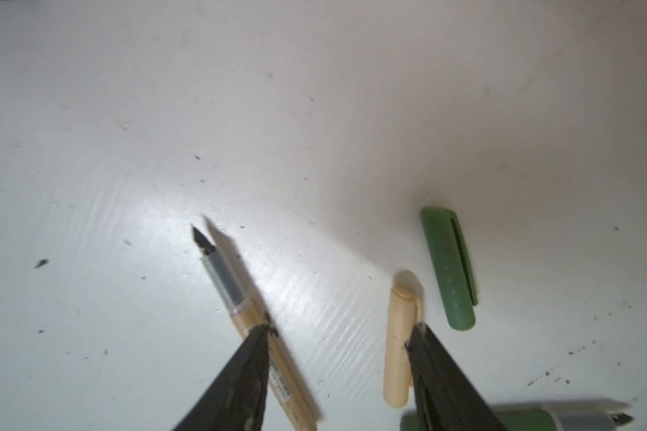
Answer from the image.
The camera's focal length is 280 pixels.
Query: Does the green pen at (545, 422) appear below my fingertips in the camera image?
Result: Yes.
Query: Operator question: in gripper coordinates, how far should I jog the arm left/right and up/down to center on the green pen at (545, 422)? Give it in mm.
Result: 108 millimeters to the right and 84 millimeters down.
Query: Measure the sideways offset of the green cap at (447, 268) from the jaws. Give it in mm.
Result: 52 millimeters to the right.
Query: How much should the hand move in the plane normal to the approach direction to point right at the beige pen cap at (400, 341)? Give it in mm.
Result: 32 millimeters to the right and 44 millimeters down.
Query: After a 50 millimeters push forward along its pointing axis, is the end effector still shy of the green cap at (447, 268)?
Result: No.
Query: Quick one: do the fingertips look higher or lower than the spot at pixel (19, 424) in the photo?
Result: Higher.
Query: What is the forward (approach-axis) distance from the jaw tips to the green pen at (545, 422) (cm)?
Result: 1.5 centimeters.
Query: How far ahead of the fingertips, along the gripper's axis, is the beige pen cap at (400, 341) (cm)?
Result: 3.0 centimeters.
